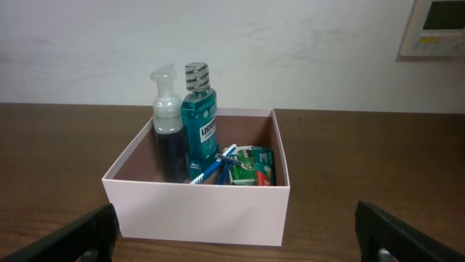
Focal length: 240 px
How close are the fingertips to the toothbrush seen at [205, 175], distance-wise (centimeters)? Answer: Approximately 26.1 centimeters
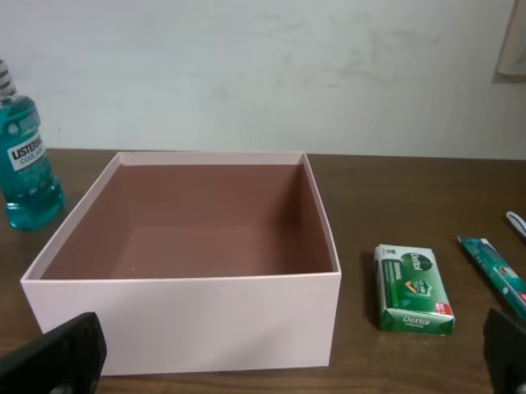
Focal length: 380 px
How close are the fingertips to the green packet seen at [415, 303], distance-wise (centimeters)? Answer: Approximately 23.9 centimeters
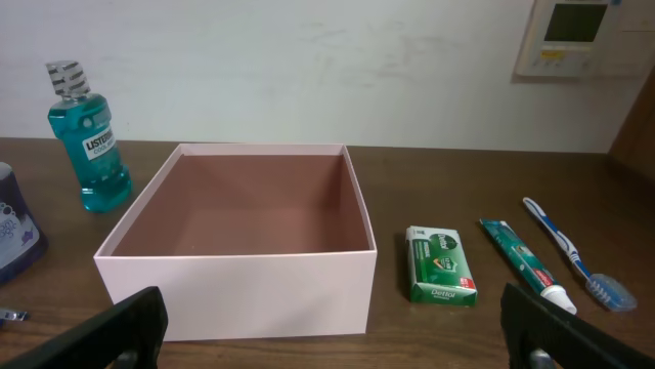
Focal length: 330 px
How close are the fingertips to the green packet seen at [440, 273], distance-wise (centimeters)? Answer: Approximately 24.3 centimeters
